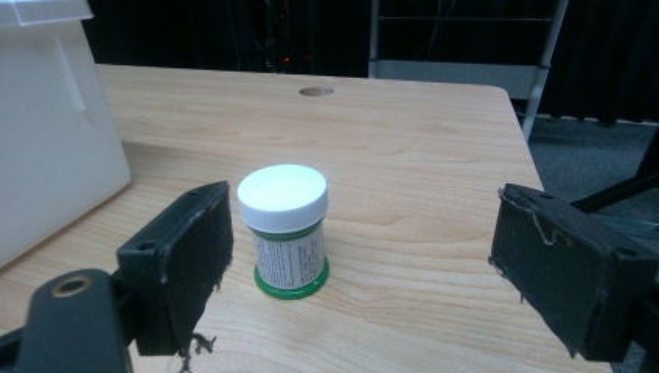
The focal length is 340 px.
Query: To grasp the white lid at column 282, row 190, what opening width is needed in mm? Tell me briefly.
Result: 38 millimetres wide.
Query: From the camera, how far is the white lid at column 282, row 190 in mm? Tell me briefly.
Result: Its depth is about 151 millimetres.
